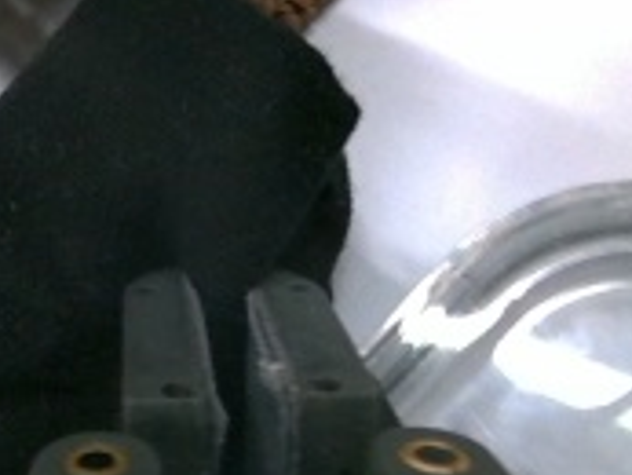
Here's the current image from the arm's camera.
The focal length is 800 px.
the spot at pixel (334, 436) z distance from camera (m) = 0.073
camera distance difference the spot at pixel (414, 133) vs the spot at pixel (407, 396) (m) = 0.023
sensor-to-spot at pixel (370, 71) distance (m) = 0.146
